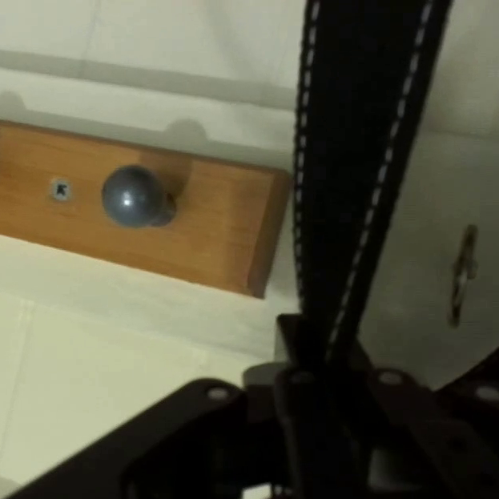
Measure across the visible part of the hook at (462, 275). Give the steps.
True span ≈ 3.2 cm
Opposite edges: (453, 326), (473, 225)
Span in pixels = √((473 − 453)² + (326 − 225)²) = 103 px
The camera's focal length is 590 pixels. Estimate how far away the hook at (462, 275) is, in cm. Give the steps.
Depth = focal length × true span / span in pixels = 590 × 3.2 / 103 = 18.3 cm
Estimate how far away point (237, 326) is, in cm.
21.4
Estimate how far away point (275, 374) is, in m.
0.14
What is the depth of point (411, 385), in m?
0.13
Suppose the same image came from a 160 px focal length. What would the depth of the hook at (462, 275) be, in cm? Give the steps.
Depth = focal length × true span / span in pixels = 160 × 3.2 / 103 = 5.0 cm
